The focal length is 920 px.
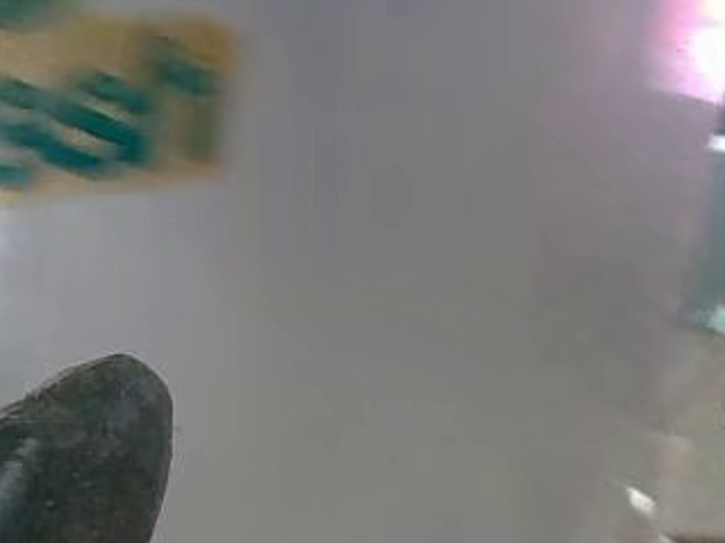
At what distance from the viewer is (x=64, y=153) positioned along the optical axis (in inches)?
9.70

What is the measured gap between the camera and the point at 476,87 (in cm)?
30.9

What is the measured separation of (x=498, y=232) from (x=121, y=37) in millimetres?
156

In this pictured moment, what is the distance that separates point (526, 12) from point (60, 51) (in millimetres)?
149

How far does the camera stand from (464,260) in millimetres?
339

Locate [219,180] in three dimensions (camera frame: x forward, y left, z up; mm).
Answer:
(272, 41, 26)

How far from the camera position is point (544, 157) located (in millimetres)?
339

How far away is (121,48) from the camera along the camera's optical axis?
0.798ft

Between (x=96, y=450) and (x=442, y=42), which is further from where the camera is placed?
(x=442, y=42)

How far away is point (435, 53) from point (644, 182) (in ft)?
0.41

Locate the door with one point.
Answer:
[339, 271]

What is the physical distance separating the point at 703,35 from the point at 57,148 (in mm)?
244

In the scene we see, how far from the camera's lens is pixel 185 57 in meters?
0.25

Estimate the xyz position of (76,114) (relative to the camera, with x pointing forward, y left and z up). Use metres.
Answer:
(0.244, 0.074, 0.040)

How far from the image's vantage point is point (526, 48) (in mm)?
314

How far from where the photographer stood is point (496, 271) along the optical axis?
13.78 inches
